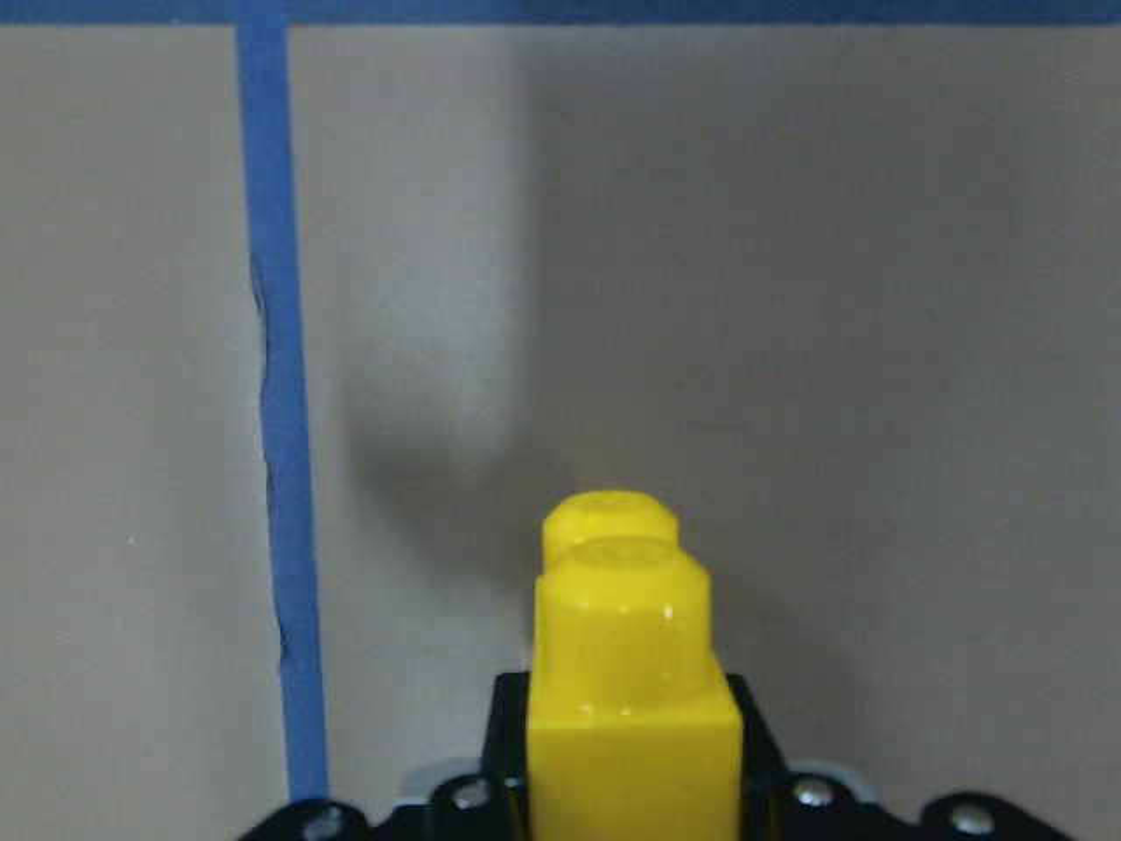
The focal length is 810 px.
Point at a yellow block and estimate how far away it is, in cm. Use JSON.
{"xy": [636, 726], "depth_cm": 12.3}
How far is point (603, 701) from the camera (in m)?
0.13
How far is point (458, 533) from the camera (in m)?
0.18
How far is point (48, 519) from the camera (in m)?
0.18
